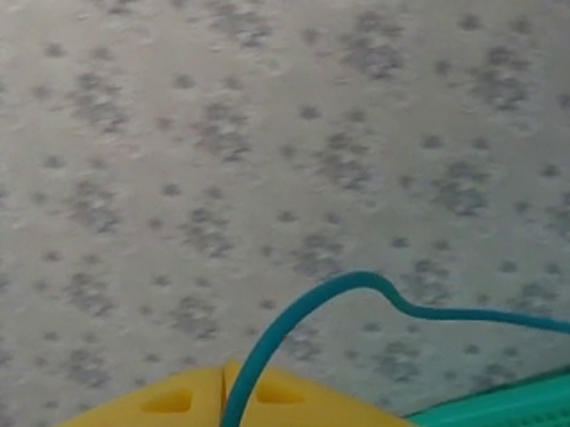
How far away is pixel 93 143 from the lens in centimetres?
47.6

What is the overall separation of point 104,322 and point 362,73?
0.296 m

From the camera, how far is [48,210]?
50.9 centimetres

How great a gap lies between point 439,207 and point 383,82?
4.30 inches

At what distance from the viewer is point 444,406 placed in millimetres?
624

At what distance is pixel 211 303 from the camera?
564mm

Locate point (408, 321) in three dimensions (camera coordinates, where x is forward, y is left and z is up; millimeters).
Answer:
(579, -97, -84)

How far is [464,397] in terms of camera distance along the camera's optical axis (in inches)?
24.78

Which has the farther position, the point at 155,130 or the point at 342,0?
the point at 155,130

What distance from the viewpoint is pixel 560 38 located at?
44.3cm

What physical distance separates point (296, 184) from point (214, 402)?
0.421m

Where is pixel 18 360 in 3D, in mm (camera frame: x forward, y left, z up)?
(599, 231, -128)

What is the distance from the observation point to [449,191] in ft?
1.663

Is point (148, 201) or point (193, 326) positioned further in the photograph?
point (193, 326)

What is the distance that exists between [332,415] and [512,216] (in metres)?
0.471

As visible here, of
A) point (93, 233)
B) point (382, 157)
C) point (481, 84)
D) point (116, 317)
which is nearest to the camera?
point (481, 84)

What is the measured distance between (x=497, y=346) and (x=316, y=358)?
0.147 metres

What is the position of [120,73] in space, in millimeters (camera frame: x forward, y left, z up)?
(446, 109, 92)

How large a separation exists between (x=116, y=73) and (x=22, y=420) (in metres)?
0.370

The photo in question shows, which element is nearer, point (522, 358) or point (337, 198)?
point (337, 198)

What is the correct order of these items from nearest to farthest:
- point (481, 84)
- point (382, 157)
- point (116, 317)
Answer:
point (481, 84)
point (382, 157)
point (116, 317)

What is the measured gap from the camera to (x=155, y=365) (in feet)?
1.981

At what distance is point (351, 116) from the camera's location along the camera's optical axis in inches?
18.51
